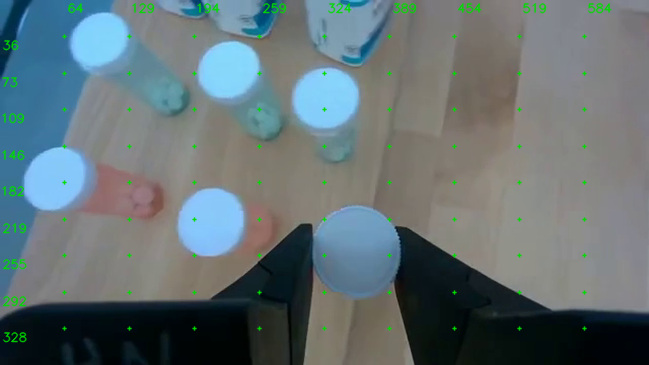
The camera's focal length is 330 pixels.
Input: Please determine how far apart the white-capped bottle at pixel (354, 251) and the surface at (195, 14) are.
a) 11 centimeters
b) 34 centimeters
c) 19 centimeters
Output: c)
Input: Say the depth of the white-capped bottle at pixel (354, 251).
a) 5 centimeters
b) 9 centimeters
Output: b)
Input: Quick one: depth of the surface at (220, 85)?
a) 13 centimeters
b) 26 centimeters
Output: a)
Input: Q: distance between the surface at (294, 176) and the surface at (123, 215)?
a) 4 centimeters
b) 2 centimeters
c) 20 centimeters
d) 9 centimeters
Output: d)
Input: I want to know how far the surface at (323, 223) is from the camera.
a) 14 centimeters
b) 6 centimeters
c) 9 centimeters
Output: c)
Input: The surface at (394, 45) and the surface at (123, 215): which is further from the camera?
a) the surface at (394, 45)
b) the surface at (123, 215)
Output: a)
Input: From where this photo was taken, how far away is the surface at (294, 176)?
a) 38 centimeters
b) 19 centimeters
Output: b)
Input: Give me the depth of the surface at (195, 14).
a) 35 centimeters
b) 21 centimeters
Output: b)
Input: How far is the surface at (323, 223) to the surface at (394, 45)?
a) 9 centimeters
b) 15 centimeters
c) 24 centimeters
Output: b)
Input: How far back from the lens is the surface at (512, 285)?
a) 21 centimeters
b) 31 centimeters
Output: a)
